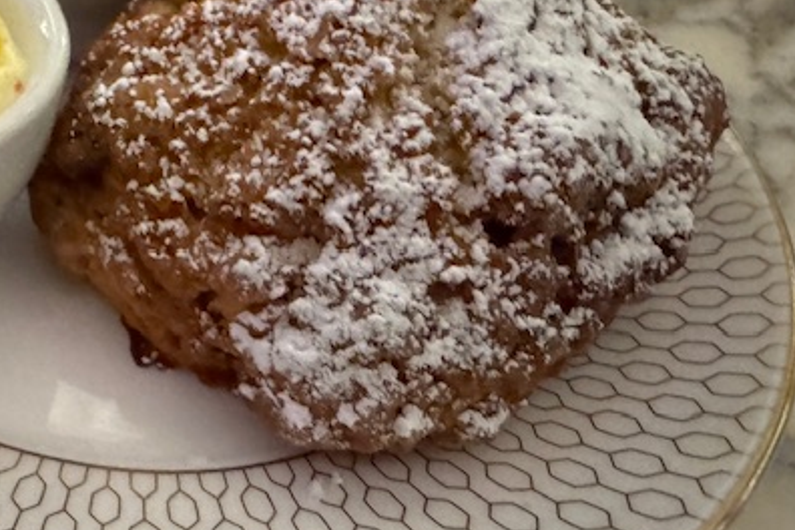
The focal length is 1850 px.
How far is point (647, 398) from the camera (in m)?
0.26
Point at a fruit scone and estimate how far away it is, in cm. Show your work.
Pixel: (374, 159)
Edge pixels: (49, 153), (711, 165)
Size in the image = sqrt((711 - 49)^2 + (165 - 153)^2) = 662 px
Actual size ≈ 9.1 cm
Depth = focal length * actual size / size in the image = 1850 * 9.1 / 662 = 25.4 cm
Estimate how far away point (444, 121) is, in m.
0.25
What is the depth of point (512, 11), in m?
0.26
